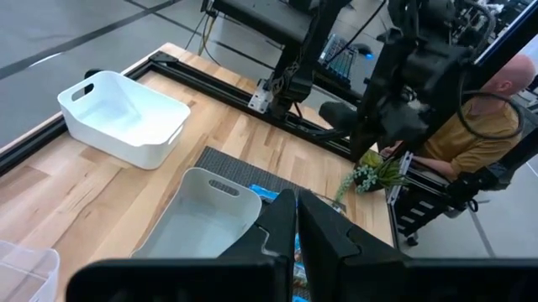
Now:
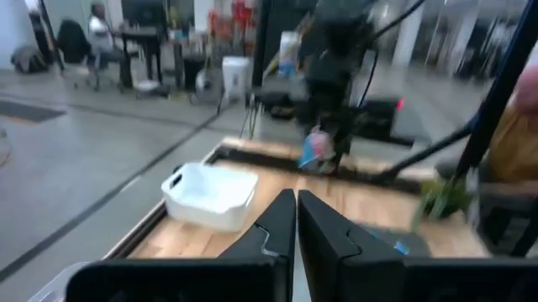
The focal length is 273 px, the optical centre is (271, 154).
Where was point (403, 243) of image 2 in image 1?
hidden
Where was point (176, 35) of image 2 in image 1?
out of view
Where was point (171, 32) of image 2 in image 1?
out of view
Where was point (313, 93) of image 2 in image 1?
moved
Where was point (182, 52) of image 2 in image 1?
out of view
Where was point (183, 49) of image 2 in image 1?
out of view
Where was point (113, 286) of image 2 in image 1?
on the gripper
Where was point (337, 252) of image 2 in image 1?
on the gripper
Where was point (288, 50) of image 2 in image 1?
out of view
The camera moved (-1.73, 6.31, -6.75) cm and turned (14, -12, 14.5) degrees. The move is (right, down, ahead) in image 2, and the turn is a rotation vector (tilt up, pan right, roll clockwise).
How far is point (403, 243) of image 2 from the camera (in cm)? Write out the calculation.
Match in image 1: hidden, so can't triangulate
Depth: about 71.4 cm
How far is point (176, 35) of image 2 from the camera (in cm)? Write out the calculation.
Match in image 1: out of view, so can't triangulate
Depth: about 407.0 cm
